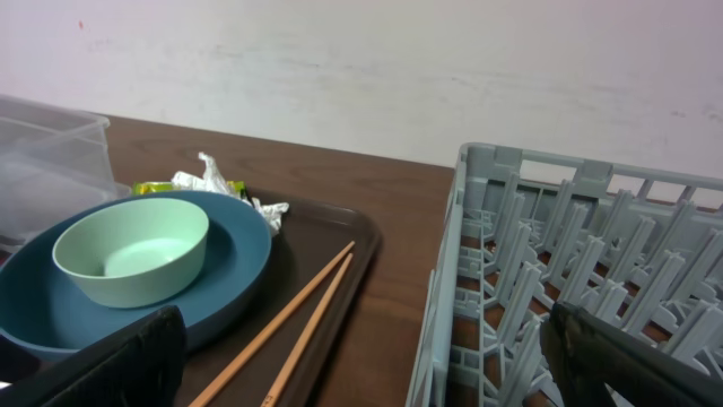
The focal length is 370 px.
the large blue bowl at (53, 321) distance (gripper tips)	11.9 inches.
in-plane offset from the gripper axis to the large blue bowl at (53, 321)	Left by 9.2 inches, down by 5.0 inches.
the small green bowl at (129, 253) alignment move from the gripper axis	Left by 8.8 inches, down by 4.8 inches.
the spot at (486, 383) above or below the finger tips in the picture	Below.
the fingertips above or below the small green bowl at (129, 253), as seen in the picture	Below.
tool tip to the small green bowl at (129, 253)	13.5 inches.
